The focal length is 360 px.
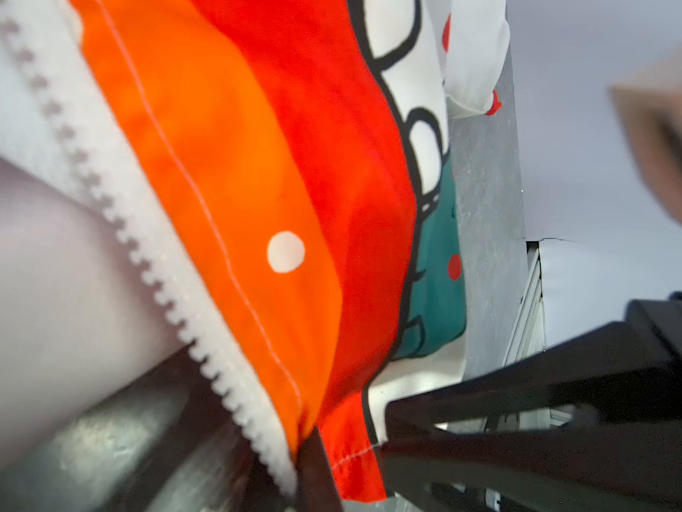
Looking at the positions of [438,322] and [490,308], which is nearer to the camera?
[438,322]

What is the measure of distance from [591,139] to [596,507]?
445mm

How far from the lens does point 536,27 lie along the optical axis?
402 millimetres

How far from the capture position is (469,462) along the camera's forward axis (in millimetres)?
103

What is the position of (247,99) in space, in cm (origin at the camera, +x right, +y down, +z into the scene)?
(-1.8, -2.7, 6.5)

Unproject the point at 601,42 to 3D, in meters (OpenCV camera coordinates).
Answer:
(0.251, -0.198, 0.399)

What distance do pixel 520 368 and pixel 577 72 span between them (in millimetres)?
404

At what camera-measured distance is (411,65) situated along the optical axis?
0.093 meters

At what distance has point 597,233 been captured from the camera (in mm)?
502

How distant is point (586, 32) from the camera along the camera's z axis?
0.398m

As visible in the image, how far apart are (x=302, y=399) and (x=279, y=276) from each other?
2.7 centimetres

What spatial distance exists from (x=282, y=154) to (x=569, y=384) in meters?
0.100

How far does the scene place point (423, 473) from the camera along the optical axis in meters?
0.111

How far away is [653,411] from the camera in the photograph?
4.46 inches

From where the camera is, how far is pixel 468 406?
4.80 inches

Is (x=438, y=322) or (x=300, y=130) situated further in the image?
(x=438, y=322)
